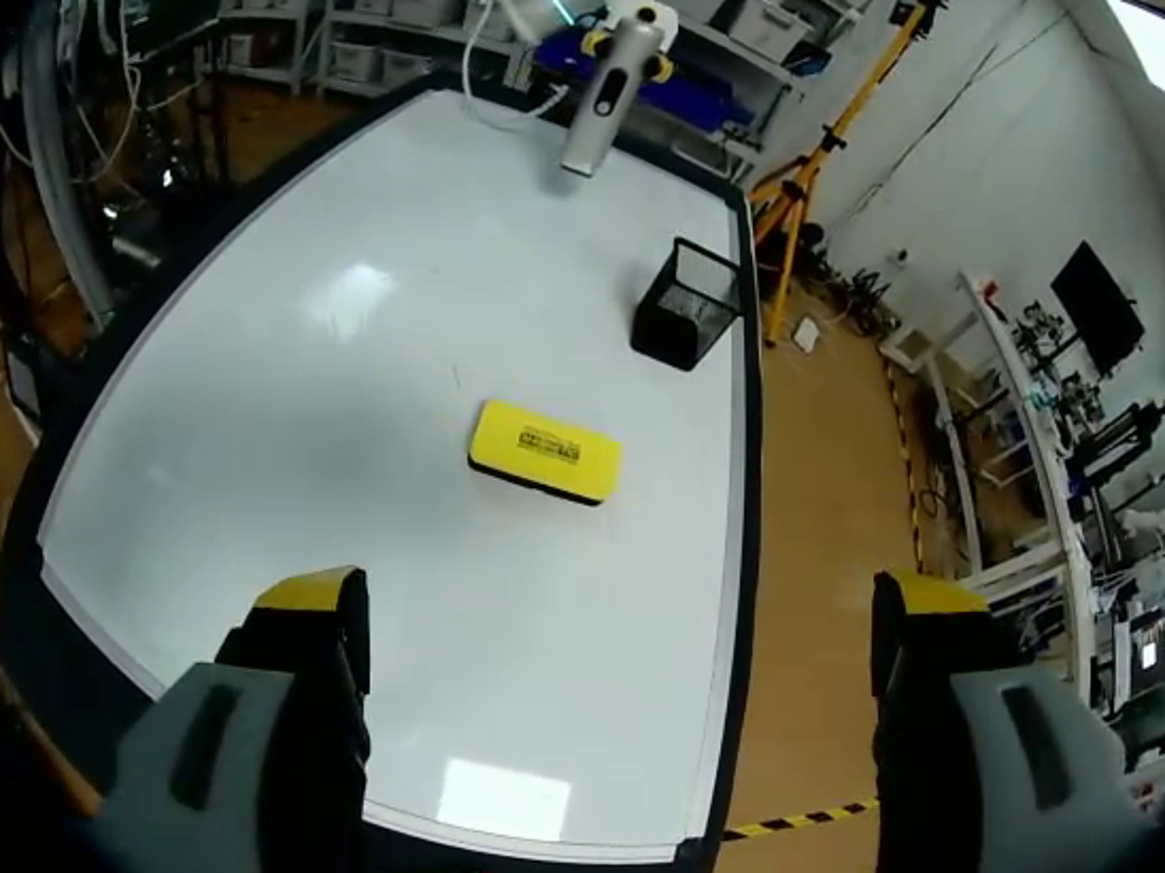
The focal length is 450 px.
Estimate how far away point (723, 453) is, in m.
0.417
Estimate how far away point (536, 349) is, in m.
0.399
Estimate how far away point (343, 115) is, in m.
1.682
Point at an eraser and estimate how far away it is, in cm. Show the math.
Location: (543, 453)
Opposite edges: (472, 429), (617, 477)
Span in pixels = √((617 − 472)² + (477 − 429)²) = 153 px
Actual span ≈ 11.3 cm
Distance from the camera = focal length × actual span ÷ span in pixels = 450 × 11.3 ÷ 153 = 33.2 cm
